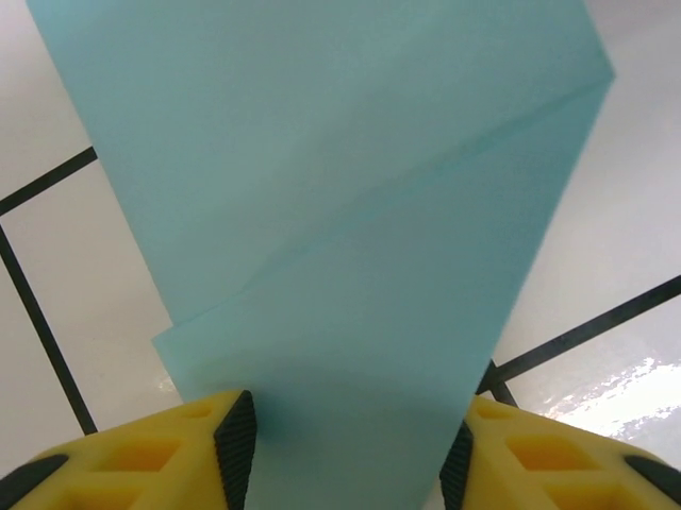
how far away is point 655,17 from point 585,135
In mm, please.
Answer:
32
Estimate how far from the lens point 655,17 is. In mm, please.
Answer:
99
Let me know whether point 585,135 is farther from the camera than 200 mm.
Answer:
no
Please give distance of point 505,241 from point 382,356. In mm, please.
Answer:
40
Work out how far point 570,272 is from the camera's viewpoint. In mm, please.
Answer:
100
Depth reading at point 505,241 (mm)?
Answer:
99
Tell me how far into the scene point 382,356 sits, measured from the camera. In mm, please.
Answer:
100
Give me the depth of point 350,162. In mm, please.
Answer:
102
